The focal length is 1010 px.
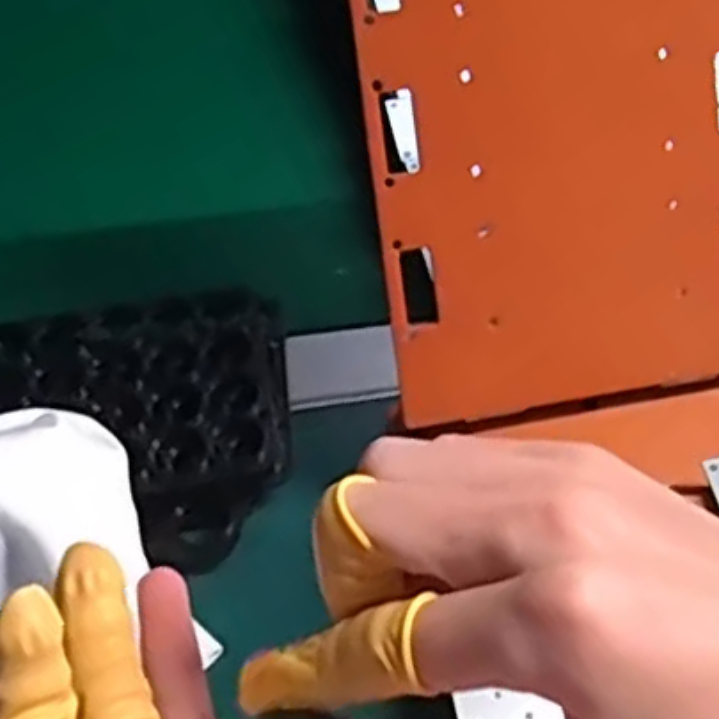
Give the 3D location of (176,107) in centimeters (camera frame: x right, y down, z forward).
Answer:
(-13.9, -19.3, 78.3)

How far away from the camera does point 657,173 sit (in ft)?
1.298

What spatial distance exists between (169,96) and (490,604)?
0.650 m

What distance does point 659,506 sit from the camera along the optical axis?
9.18 inches

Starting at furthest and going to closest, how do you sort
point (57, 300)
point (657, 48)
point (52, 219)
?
point (52, 219) → point (57, 300) → point (657, 48)

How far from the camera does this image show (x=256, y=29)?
746 mm

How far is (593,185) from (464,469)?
7.87 inches

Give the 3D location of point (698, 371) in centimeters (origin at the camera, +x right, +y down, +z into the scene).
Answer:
(14.3, 0.5, 41.9)

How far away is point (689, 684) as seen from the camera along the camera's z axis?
0.197 metres

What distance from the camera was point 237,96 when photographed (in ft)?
2.543

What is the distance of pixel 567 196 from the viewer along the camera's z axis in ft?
1.302

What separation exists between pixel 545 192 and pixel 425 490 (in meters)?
0.202

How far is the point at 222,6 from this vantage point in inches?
29.20

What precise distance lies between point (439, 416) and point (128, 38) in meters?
0.483

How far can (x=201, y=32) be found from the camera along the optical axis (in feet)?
2.474

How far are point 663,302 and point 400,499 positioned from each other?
226mm

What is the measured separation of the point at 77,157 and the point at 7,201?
0.065 meters

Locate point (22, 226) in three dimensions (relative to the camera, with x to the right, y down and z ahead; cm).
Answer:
(-26.1, -10.5, 81.9)

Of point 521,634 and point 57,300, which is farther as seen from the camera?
point 57,300

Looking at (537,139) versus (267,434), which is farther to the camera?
(267,434)

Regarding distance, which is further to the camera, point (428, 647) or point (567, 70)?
point (567, 70)

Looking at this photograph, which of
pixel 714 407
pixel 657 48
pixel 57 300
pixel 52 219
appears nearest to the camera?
pixel 657 48

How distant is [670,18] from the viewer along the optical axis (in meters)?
0.377
